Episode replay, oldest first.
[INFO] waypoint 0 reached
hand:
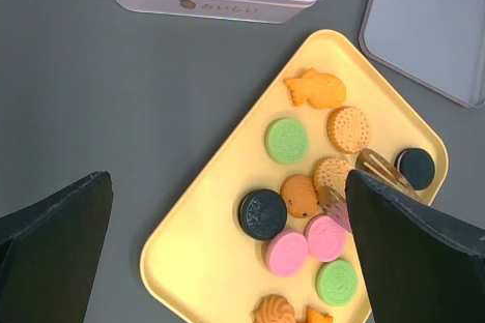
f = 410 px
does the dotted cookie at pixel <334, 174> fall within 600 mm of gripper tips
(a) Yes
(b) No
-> a
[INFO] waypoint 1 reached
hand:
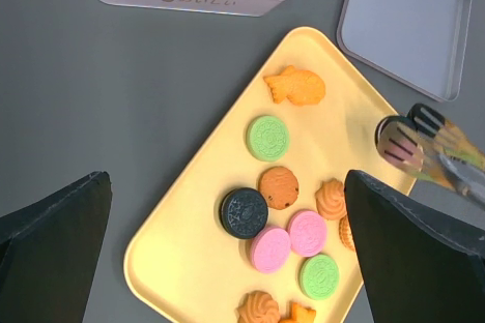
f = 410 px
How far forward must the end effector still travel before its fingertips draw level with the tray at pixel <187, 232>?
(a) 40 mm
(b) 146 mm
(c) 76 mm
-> c
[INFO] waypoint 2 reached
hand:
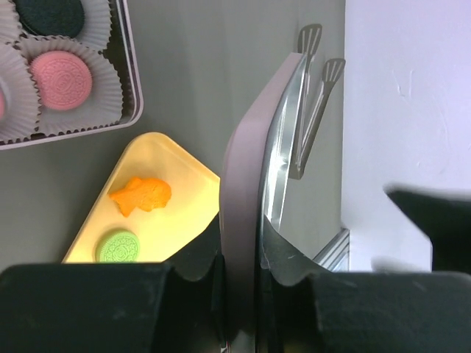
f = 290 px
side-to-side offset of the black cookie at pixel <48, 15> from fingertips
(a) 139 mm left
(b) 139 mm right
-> a
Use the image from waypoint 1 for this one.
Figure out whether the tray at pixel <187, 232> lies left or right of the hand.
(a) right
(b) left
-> b
